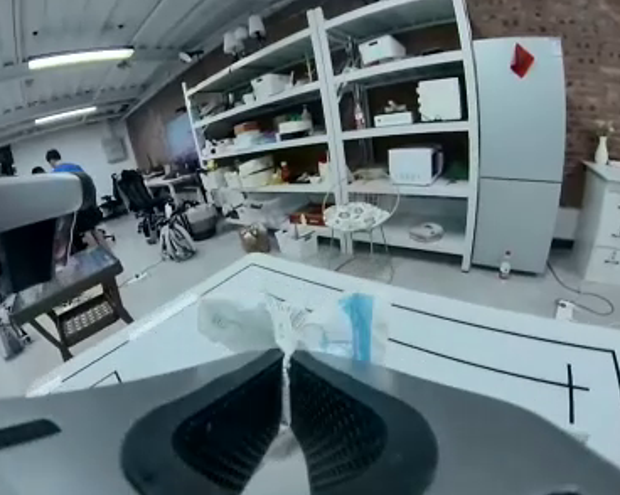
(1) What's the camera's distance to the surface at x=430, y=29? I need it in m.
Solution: In camera coordinates, the surface at x=430, y=29 has a depth of 1.55 metres.
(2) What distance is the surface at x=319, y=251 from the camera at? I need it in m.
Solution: Along the camera's viewing axis, the surface at x=319, y=251 is 2.35 metres out.
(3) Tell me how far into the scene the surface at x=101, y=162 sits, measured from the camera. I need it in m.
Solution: The surface at x=101, y=162 lies at roughly 5.14 metres from the camera.
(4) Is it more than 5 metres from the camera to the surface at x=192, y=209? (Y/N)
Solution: N
